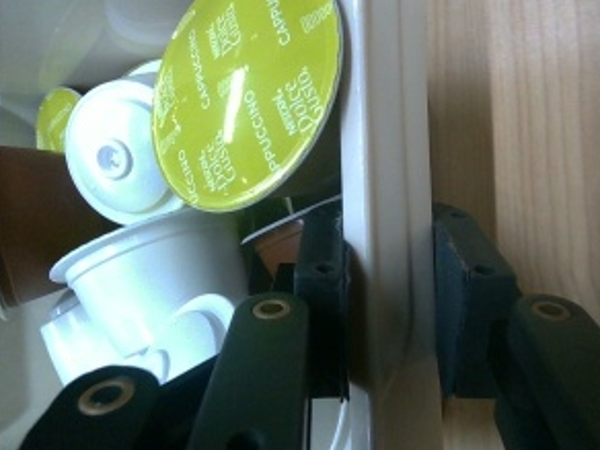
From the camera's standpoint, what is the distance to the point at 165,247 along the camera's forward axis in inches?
4.01

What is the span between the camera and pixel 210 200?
0.287 feet

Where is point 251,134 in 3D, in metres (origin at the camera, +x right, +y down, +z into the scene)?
(-0.009, -0.018, 0.088)

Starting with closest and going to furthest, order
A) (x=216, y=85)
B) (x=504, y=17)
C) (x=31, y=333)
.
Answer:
1. (x=216, y=85)
2. (x=504, y=17)
3. (x=31, y=333)

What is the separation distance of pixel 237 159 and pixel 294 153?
0.71 inches

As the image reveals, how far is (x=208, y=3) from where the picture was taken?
0.086 metres

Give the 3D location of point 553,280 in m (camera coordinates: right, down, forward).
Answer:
(0.062, 0.014, 0.103)

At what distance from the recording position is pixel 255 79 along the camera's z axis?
8.8cm

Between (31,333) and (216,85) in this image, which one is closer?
(216,85)

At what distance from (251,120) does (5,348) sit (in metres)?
0.149

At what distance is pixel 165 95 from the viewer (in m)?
0.091

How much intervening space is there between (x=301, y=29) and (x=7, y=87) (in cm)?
13.3

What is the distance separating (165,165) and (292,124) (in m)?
0.033

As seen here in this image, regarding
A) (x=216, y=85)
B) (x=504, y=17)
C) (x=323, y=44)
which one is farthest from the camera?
(x=504, y=17)

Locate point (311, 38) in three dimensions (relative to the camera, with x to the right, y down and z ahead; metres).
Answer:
(0.002, -0.030, 0.072)

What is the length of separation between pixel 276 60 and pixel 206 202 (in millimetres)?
30

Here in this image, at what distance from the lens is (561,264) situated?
102 mm

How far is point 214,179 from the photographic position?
0.091 meters

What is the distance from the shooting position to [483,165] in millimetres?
122

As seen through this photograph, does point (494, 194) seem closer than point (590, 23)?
No

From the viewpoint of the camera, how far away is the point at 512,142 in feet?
0.374

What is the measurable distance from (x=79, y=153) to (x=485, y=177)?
103 mm

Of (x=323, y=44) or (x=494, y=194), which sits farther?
(x=494, y=194)
